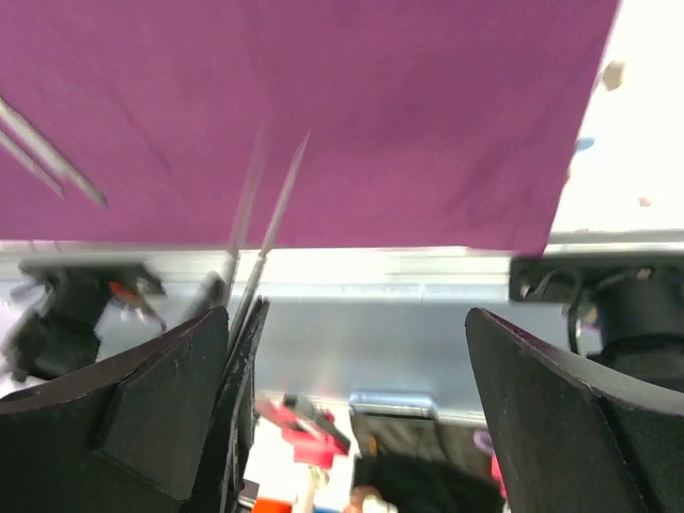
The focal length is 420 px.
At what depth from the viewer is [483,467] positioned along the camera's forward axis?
1.04m

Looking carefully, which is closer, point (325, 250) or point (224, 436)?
point (224, 436)

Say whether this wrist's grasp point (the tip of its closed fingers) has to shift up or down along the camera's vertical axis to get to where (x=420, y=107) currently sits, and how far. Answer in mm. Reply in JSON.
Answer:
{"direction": "up", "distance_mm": 113}

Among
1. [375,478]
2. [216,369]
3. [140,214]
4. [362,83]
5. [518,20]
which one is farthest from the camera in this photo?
[375,478]

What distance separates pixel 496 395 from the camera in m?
0.12

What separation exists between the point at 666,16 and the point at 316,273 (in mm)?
336

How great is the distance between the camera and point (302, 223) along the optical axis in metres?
0.38

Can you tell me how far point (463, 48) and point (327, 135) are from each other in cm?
10.3

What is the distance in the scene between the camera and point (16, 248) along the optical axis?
0.52 metres

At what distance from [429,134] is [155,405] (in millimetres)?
232

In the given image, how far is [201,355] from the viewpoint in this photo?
12.0 centimetres

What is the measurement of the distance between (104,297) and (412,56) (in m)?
0.49

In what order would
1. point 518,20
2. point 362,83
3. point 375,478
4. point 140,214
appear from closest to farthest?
point 518,20 → point 362,83 → point 140,214 → point 375,478

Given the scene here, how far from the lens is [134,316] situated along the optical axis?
0.65 m

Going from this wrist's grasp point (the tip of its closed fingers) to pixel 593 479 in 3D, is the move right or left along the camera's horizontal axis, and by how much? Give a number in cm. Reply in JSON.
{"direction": "right", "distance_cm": 4.3}

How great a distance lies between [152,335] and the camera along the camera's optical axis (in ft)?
2.35

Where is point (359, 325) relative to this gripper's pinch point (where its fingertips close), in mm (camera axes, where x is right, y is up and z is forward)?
(13, -61, 386)

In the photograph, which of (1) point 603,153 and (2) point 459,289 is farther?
(2) point 459,289

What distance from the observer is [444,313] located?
0.47m

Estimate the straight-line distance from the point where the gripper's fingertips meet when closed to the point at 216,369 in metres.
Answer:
0.05

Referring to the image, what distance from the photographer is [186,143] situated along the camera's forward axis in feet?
1.03

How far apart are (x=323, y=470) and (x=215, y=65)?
1.12 meters

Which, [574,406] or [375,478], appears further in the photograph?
[375,478]

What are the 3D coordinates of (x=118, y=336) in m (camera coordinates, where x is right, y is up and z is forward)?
(-0.419, -0.131, 0.752)

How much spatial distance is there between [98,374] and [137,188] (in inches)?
13.02

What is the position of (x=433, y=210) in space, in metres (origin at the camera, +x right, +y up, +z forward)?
(0.065, 0.042, 0.331)

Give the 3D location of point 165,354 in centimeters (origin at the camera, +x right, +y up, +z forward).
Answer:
(-4.3, -2.1, 9.7)
